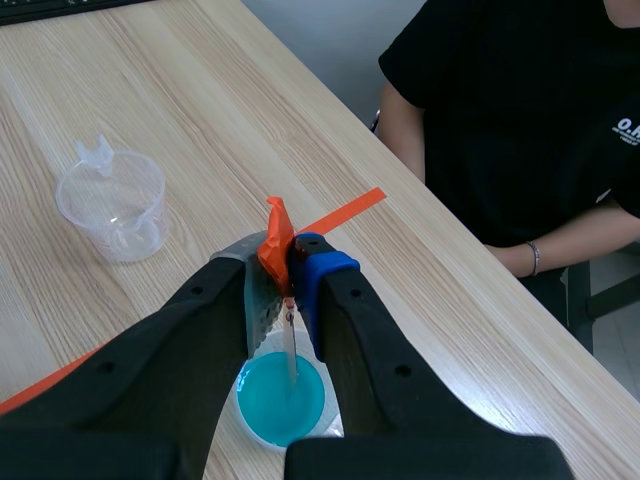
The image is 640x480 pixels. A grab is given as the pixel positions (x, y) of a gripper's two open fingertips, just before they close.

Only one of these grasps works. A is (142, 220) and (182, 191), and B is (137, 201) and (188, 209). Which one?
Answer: B

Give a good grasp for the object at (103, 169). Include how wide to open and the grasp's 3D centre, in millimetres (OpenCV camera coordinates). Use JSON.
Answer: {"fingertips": [[44, 196], [107, 196]], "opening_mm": 57, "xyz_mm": [-248, -41, 385]}

